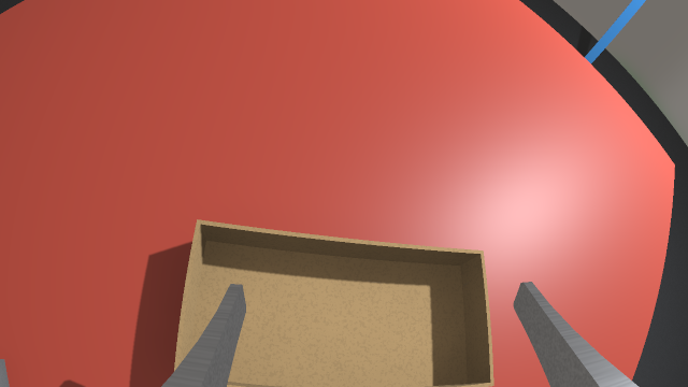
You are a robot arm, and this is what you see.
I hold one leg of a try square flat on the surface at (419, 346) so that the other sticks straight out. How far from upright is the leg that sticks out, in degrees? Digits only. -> 0
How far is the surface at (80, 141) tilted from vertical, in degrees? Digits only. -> 90
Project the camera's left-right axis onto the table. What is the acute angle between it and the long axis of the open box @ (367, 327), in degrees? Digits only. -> 1
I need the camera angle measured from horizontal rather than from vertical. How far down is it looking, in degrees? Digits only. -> 59
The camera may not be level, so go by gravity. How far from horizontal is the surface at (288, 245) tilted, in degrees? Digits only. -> 89
